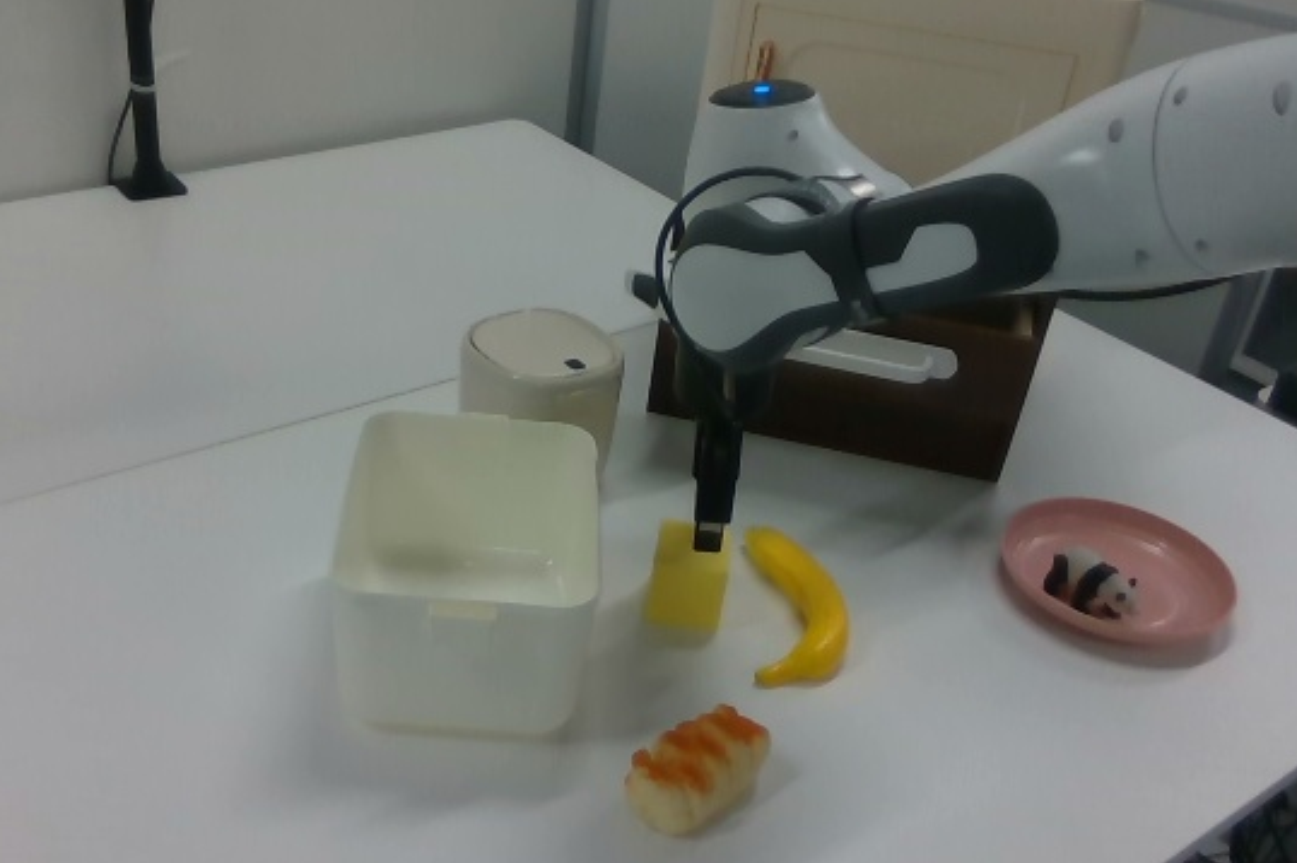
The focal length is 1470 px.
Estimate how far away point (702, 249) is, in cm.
86.9
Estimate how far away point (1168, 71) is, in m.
0.715
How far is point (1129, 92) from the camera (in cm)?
72.2
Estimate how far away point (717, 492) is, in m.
1.056
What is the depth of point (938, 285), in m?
0.772
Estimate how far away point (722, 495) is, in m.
1.057
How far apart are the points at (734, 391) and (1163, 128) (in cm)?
39.9
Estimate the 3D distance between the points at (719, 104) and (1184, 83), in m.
0.317
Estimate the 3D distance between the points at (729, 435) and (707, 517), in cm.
6.2
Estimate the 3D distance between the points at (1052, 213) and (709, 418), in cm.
36.9
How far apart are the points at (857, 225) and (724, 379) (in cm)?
26.1
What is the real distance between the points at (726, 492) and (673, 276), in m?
0.217
